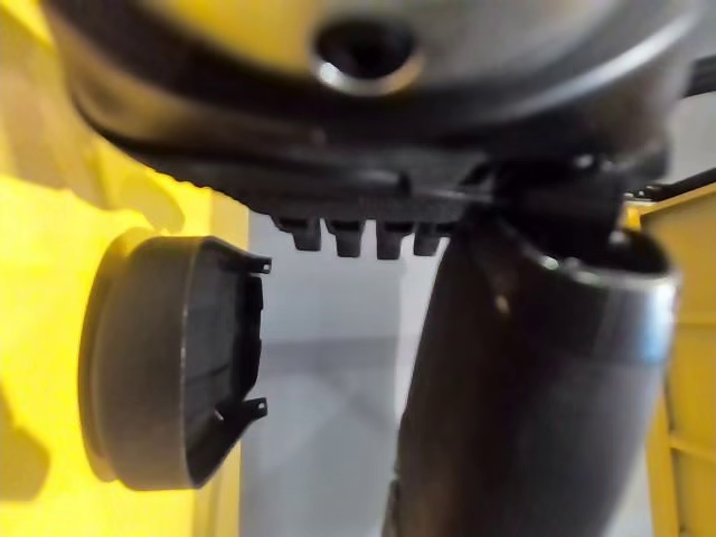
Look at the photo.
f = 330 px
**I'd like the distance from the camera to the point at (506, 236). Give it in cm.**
5 cm.

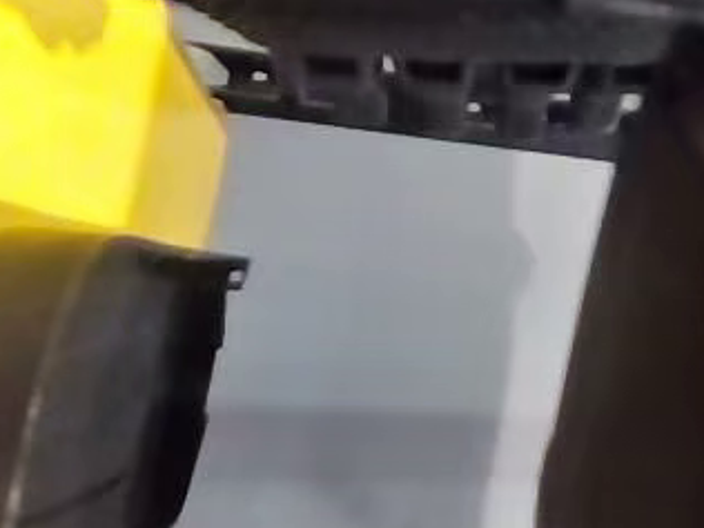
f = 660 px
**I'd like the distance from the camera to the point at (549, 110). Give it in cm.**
8 cm.

